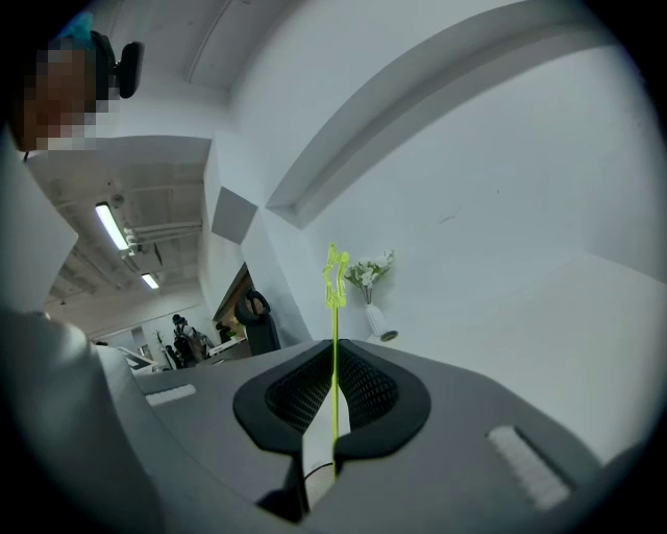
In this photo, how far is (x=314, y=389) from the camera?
7.6 cm

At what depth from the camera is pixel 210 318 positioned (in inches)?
180.26

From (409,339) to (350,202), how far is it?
1.831ft

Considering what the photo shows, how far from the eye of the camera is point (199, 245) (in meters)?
2.83

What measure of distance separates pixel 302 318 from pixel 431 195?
2.075 feet

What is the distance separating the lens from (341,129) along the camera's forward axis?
43.5 centimetres

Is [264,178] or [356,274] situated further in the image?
[264,178]

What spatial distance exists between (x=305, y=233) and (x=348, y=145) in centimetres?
43.4

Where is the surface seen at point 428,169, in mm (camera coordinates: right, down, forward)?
(278, -281, 384)

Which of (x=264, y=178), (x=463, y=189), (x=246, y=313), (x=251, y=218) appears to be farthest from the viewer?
(x=251, y=218)

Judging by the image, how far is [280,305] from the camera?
2.319 feet

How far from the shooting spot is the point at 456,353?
0.37 meters

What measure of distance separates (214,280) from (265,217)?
2280 millimetres

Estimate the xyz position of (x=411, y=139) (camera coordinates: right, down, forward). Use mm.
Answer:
(238, -390, 386)

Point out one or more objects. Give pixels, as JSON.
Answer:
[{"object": "thin yellow-green star stick", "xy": [335, 312]}]

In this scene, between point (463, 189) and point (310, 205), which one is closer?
point (463, 189)

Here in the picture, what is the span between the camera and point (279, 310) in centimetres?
72.5

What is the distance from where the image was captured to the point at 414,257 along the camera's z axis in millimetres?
474
